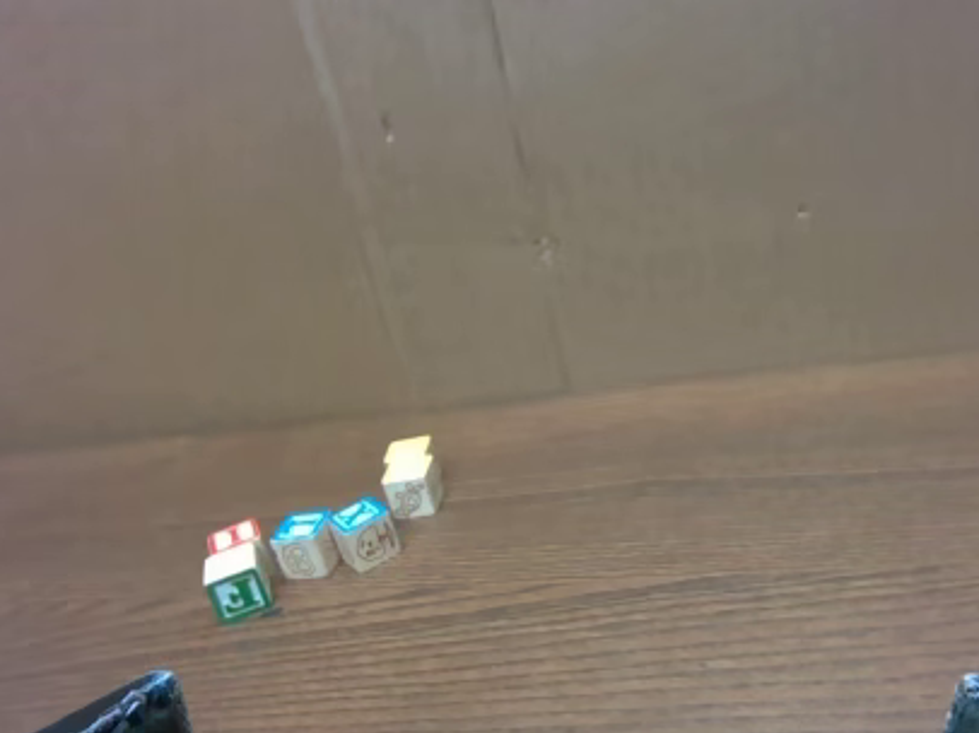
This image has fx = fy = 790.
Query: whats the distance to the green-print block @ column 239, row 594 from the gripper fingers
A: 26.5 cm
B: 40.7 cm
C: 62.4 cm
Result: B: 40.7 cm
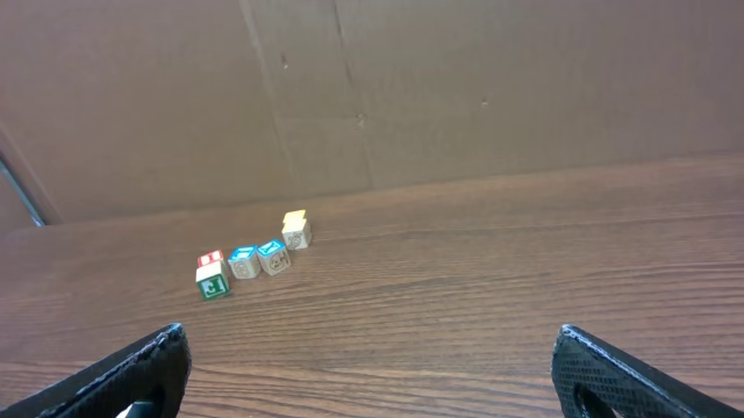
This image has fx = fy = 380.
Query: whats the distance to the green-print block @ column 213, row 286 from the gripper fingers
A: 25.5 cm
B: 40.7 cm
Result: B: 40.7 cm
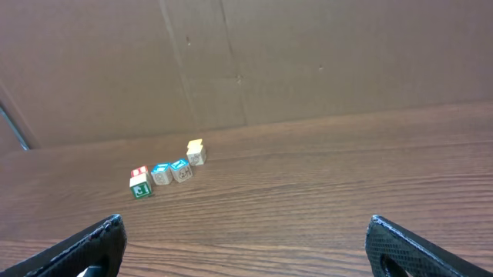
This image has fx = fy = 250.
Query: whats the distance to the green-print block @ column 141, row 189 from the gripper fingers
A: 40.7 cm
B: 200.6 cm
C: 69.2 cm
D: 117.8 cm
Result: A: 40.7 cm
